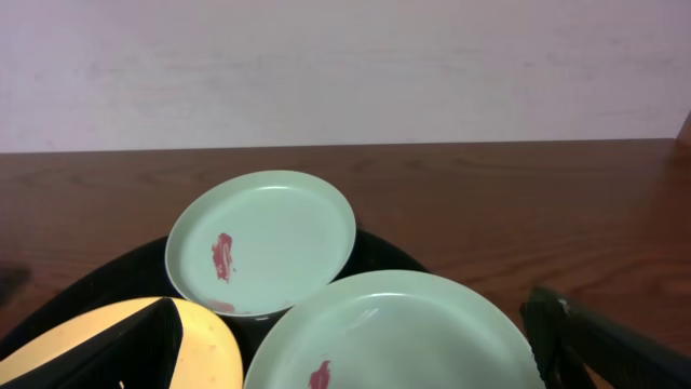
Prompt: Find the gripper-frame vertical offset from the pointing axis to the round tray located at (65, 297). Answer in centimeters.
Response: You'd move 14.0 cm down.

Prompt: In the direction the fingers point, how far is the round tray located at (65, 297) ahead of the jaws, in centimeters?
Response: Estimated 16.6 cm.

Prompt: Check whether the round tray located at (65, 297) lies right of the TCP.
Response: no

